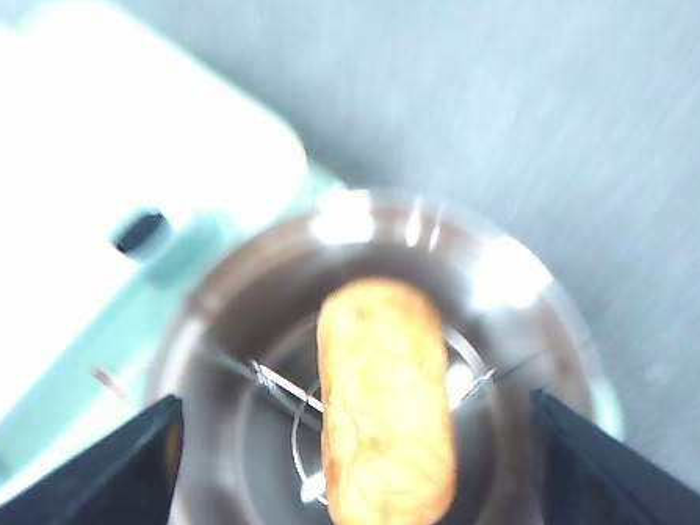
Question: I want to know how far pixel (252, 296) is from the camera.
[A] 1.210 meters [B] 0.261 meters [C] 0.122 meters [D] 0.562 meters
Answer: [B] 0.261 meters

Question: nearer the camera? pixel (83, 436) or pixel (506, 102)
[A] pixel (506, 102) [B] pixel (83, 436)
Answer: [B] pixel (83, 436)

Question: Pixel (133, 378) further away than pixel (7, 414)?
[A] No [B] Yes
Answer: [B] Yes

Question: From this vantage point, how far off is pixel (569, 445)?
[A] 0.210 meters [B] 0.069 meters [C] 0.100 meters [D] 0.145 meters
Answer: [C] 0.100 meters

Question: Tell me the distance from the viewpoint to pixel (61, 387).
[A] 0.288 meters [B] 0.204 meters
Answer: [A] 0.288 meters

